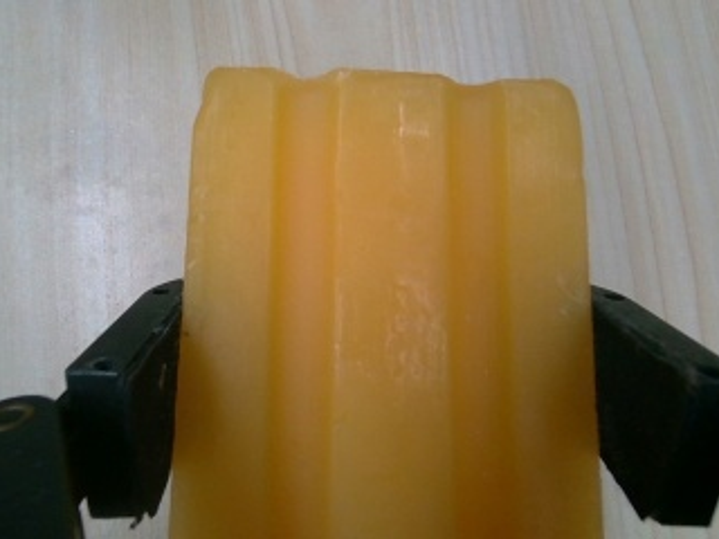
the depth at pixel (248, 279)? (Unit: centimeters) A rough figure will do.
8 centimetres
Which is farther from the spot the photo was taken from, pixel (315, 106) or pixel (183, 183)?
Pixel (183, 183)
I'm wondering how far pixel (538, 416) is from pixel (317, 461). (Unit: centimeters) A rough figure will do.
3 centimetres
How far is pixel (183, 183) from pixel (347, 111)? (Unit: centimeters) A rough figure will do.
12 centimetres
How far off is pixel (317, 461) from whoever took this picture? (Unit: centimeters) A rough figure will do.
7 centimetres
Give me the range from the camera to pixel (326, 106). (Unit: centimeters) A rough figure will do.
8 centimetres
